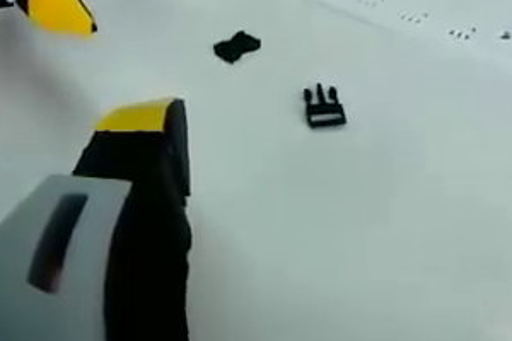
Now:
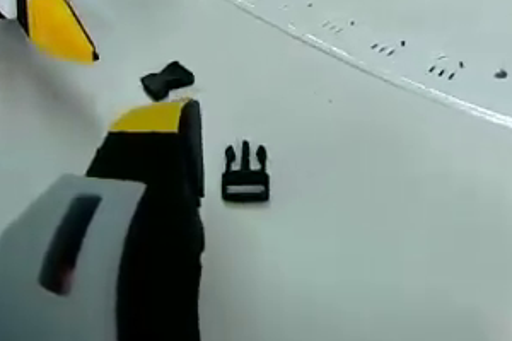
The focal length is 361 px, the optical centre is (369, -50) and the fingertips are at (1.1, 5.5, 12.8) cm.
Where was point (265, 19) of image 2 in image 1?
out of view
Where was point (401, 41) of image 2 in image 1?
[424, 14]
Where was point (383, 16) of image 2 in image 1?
out of view
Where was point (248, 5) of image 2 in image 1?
out of view
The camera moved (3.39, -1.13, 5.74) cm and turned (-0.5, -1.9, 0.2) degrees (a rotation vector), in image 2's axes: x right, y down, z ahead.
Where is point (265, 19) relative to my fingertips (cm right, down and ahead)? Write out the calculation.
Match in image 1: out of view, so can't triangulate
Estimated depth ≈ 25.8 cm
Right of the camera ≈ -7.8 cm
Down from the camera ≈ 5.2 cm
From the fingertips = (right, down, depth) − fingertips = (-7.8, 5.2, 25.8) − (1.1, 5.5, 12.8) = (-8.9, -0.3, 13.0) cm
Between the fingers? no
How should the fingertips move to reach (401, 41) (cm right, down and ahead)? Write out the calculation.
Match in image 1: (424, 14)
Lens distortion: small
Without the rotation = (424, 14) rotated by (0.5, 1.9, -0.2) degrees = (436, 11)
Shift in x = 436 − 401 = 35 px
Pixels from centre = 436 − 369 = 67 px
Depth = (focal length × move right − pixels from centre × move ahead) ÷ shift = (361 × 3.39 − 67 × 5.74) ÷ 35 = (1223.79 − 384.58) ÷ 35 = 839.21 ÷ 35 = 24.0 cm
Right of the camera ≈ 2.2 cm
Down from the camera ≈ 6.2 cm
From the fingertips = (right, down, depth) − fingertips = (2.2, 6.2, 24.0) − (1.1, 5.5, 12.8) = (1.1, 0.7, 11.2) cm
Between the fingers? no
